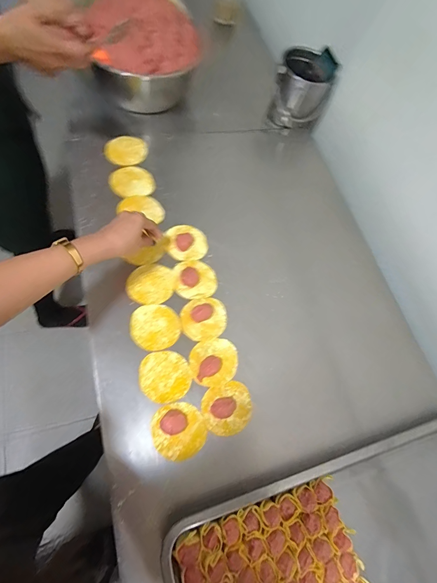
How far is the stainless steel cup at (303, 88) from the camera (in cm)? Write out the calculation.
Opposite edges: (308, 48), (288, 129)
Physical size ≈ 21.1 cm
Size in pixels = √((308 − 288)² + (129 − 48)²) = 83 px
Focal length ≈ 310 px
Depth = focal length × physical size / size in pixels = 310 × 21.1 / 83 = 78.8 cm
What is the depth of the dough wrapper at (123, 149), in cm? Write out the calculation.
Opposite edges: (103, 151), (148, 151)
Physical size ≈ 10.1 cm
Size in pixels = 148 − 103 = 45 px
Depth = focal length × physical size / size in pixels = 310 × 10.1 / 45 = 69.6 cm
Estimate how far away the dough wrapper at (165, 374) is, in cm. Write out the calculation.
Opposite edges: (138, 377), (192, 377)
Physical size ≈ 9.0 cm
Size in pixels = 192 − 138 = 54 px
Depth = focal length × physical size / size in pixels = 310 × 9.0 / 54 = 51.7 cm
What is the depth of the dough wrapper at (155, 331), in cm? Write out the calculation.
Opposite edges: (129, 328), (181, 328)
Physical size ≈ 9.3 cm
Size in pixels = 181 − 129 = 52 px
Depth = focal length × physical size / size in pixels = 310 × 9.3 / 52 = 55.4 cm
